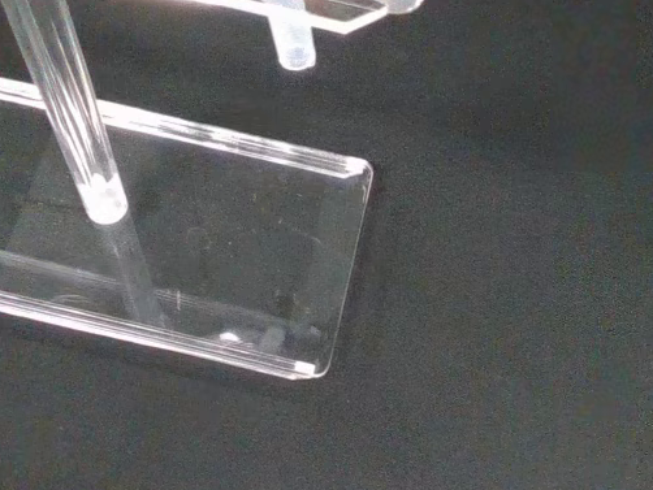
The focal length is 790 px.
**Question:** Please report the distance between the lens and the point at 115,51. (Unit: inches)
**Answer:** About 13.9 inches from the camera.

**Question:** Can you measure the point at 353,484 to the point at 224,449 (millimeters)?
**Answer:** Looks like 47 millimeters.

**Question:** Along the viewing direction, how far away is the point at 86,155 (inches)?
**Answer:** I'd say 10.7 inches.

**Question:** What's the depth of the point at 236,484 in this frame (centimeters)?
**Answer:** The camera is 27.5 centimeters from the point at 236,484.

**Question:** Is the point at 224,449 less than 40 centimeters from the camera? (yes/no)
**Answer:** Yes.

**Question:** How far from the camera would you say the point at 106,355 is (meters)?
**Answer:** Roughly 0.291 meters.

